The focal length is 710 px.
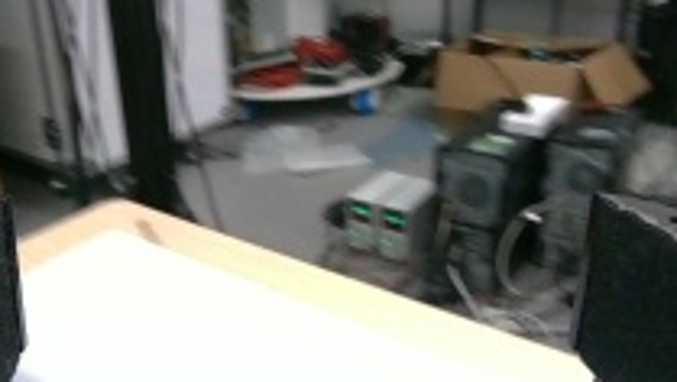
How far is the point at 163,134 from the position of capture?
5.000ft

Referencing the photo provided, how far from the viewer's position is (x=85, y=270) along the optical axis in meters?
0.577

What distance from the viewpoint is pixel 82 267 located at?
585mm

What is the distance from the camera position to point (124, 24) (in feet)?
4.602

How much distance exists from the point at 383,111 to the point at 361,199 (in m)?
1.335

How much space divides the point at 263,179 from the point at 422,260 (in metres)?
0.854

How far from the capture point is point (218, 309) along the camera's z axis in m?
0.527

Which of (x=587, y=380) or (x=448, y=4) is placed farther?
(x=448, y=4)

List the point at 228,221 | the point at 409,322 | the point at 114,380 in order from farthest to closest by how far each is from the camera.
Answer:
the point at 228,221 → the point at 409,322 → the point at 114,380

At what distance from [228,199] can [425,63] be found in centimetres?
146.6

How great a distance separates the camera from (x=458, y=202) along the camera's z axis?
5.586ft

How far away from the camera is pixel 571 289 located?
1798 millimetres

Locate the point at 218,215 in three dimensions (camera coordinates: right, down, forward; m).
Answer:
(-0.398, 0.081, 2.290)

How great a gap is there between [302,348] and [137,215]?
0.314 meters

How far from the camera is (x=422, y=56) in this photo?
3.461 metres

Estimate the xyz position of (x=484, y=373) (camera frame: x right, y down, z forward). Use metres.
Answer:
(0.090, 0.117, 0.466)

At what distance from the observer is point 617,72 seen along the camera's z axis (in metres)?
2.700

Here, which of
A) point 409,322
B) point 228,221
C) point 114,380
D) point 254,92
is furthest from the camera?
point 254,92

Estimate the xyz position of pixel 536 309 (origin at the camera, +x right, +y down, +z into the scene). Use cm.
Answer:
(44.9, 27.7, 172.6)

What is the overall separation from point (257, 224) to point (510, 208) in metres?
0.825

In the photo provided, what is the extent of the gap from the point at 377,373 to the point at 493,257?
52.19 inches

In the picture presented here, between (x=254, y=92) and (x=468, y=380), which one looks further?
(x=254, y=92)

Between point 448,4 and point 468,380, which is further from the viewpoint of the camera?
point 448,4
